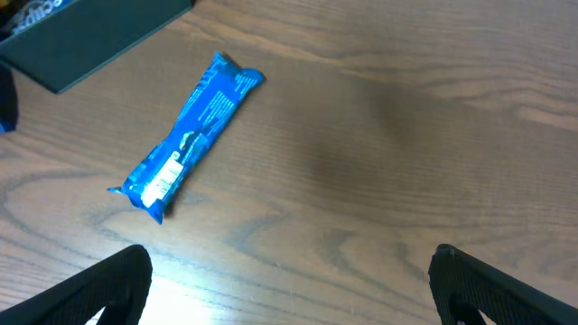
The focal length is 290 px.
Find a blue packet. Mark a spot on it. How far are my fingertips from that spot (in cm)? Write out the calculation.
Where the fingertips would meet: at (285, 268), depth ≈ 9.5 cm
Blue packet: at (149, 188), depth ≈ 26.6 cm
Ahead = object depth - fingertip depth = 26.6 - 9.5 = 17.1 cm
Right of the fingertips ≈ -12.5 cm
Down from the fingertips ≈ -1.0 cm
Straight-line distance = sqrt(ahead^2 + right^2 + down^2) = sqrt(17.1^2 + (-12.5)^2 + (-1.0)^2) = 21.2 cm
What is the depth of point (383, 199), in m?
0.319
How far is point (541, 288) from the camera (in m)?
0.312
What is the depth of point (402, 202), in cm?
32.0
